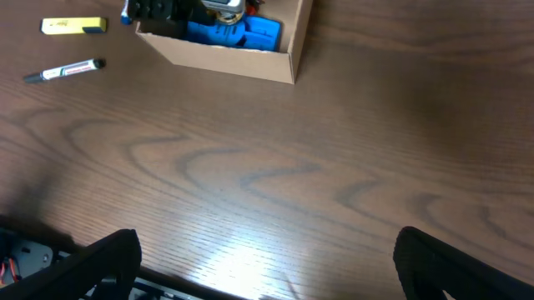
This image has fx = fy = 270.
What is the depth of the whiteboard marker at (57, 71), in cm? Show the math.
True size ≈ 14.0 cm
Endpoints: (24, 79), (104, 62)
Apparent size = √((104 - 24)² + (79 - 62)²) = 82 px
Depth = focal length · true size / apparent size = 270 · 14.0 / 82 = 46.1 cm
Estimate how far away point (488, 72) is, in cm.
35.4
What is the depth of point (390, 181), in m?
0.357
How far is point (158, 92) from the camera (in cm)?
41.9
